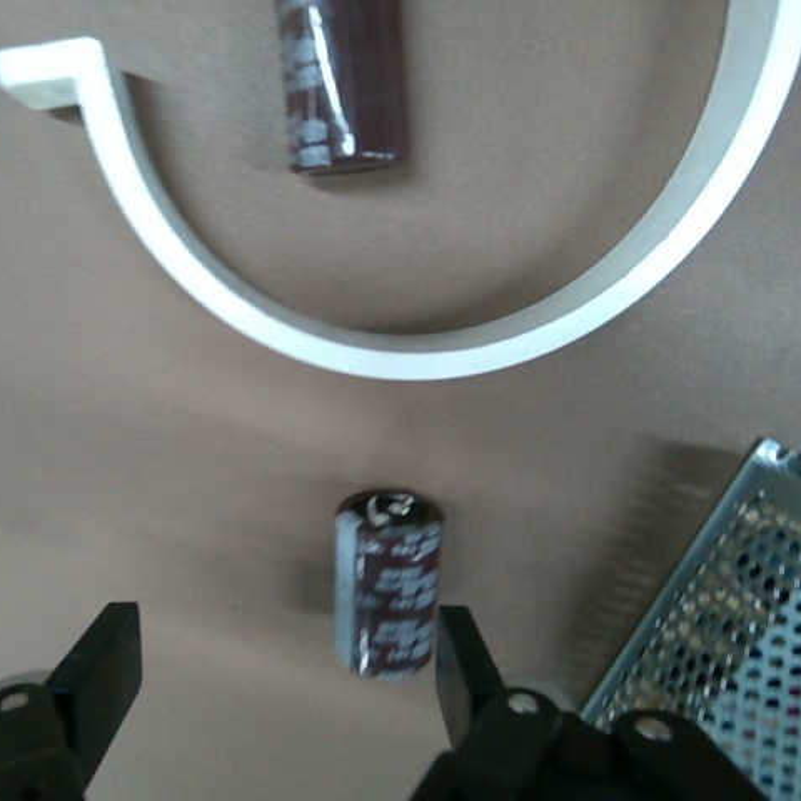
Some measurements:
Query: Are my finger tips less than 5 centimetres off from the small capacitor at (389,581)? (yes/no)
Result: Yes
